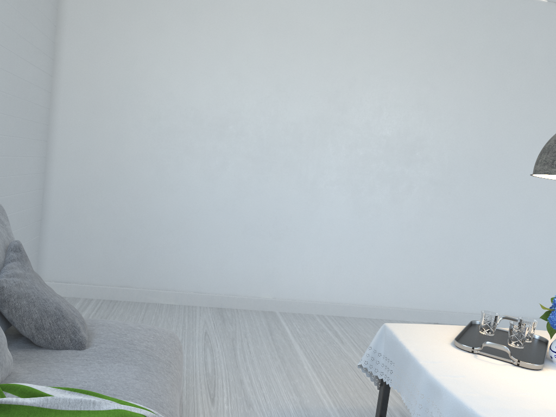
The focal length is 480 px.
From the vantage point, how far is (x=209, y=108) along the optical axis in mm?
4691

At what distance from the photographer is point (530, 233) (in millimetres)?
5485

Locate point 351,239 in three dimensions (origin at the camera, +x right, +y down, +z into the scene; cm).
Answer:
(77, 24, 511)

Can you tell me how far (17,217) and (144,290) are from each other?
138cm

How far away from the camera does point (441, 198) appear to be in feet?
17.2

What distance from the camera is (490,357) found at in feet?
7.43

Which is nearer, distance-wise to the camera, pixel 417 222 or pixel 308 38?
pixel 308 38

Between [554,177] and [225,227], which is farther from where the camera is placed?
[225,227]

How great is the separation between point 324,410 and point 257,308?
2.03 meters

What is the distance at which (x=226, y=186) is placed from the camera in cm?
481

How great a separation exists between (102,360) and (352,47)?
3919 millimetres

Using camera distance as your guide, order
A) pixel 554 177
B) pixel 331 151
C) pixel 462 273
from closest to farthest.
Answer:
1. pixel 554 177
2. pixel 331 151
3. pixel 462 273

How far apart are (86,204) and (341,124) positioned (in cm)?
264

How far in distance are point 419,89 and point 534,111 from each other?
1381mm

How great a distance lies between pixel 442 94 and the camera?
16.7 feet

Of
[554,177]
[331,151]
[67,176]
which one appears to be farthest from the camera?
[331,151]

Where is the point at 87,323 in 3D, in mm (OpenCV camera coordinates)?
(-997, 556, 2522)

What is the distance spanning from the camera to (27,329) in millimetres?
2110

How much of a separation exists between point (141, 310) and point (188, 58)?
95.6 inches

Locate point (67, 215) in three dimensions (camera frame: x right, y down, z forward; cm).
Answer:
(-201, -1, 458)

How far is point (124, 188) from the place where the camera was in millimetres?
4641

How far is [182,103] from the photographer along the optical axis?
15.2 ft
